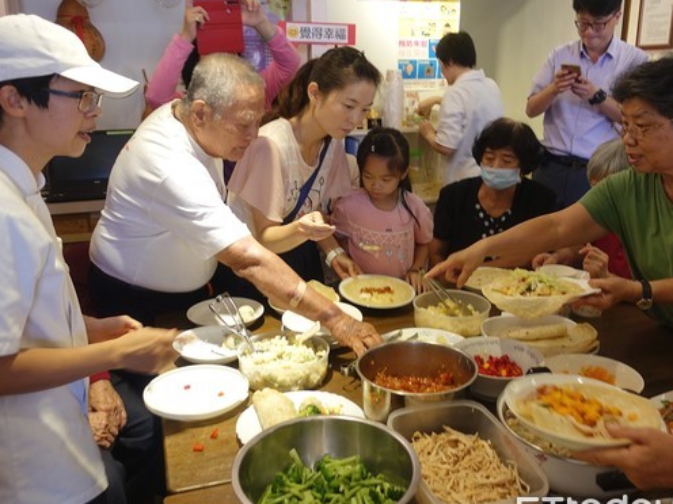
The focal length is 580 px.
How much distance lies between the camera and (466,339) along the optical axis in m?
1.70

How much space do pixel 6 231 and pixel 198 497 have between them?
0.67 m

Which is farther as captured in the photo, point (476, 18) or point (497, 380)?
point (476, 18)

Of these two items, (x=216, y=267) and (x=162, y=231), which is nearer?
(x=162, y=231)

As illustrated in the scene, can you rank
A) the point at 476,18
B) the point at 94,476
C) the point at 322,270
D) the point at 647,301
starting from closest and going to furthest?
the point at 94,476
the point at 647,301
the point at 322,270
the point at 476,18

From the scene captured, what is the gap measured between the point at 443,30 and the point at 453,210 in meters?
2.15

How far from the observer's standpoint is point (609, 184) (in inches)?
83.3

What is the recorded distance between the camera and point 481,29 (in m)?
6.43

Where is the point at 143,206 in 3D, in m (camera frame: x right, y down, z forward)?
(-0.65, -0.15, 1.99)

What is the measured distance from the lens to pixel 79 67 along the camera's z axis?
52.8 inches

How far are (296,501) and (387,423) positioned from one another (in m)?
0.28

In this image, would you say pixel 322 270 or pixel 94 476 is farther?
pixel 322 270

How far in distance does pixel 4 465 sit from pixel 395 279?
4.76 feet

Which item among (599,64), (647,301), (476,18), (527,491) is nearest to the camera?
(527,491)

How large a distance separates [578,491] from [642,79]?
49.9 inches

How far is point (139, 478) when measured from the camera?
7.54ft

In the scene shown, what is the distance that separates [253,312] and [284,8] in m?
2.53

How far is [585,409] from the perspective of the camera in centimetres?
124

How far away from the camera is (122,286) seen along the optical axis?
7.21 ft

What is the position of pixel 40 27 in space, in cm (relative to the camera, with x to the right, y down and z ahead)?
(-66, -50, 131)

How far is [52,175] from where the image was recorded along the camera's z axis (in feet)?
11.7

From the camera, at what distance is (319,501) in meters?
1.13

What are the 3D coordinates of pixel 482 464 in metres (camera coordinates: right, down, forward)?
(0.31, 0.44, 1.23)
